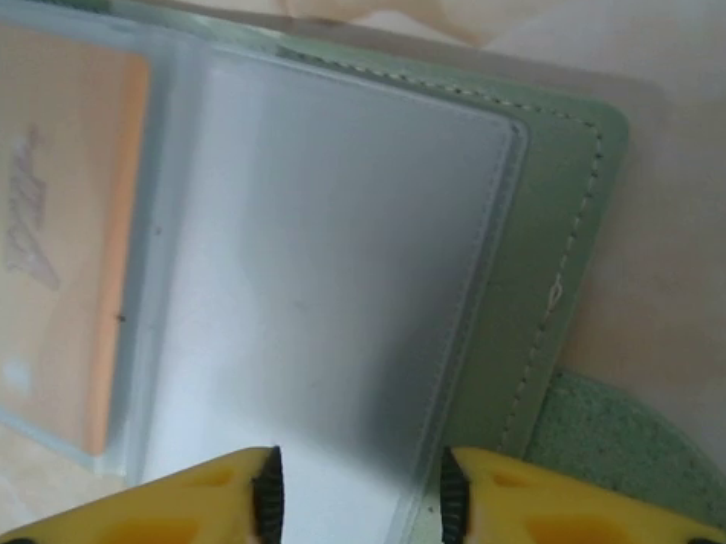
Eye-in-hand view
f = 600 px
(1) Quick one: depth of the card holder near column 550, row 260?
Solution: 9.0cm
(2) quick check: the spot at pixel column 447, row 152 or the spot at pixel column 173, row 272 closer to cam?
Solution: the spot at pixel column 447, row 152
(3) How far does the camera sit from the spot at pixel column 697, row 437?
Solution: 9.0cm
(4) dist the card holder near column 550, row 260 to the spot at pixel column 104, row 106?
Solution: 8.6cm
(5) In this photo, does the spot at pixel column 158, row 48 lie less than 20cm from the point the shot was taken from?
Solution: yes
